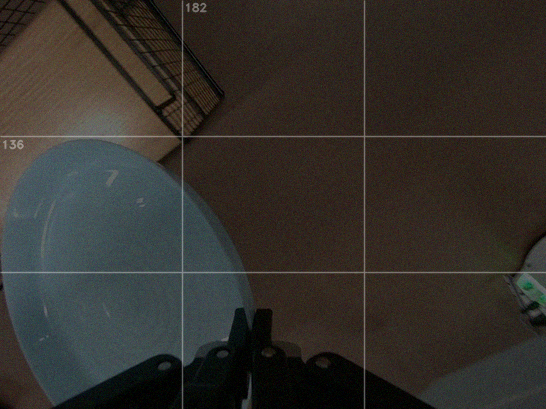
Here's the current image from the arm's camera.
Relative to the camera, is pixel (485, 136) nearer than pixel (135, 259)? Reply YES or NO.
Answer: NO.
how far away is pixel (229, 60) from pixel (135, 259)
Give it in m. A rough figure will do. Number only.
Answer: 0.34
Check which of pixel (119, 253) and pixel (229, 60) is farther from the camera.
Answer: pixel (229, 60)
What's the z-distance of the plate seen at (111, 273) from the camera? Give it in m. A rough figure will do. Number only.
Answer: 0.20
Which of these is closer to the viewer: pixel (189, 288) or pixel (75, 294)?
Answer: pixel (189, 288)
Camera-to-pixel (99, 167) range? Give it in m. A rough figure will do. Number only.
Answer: 0.19
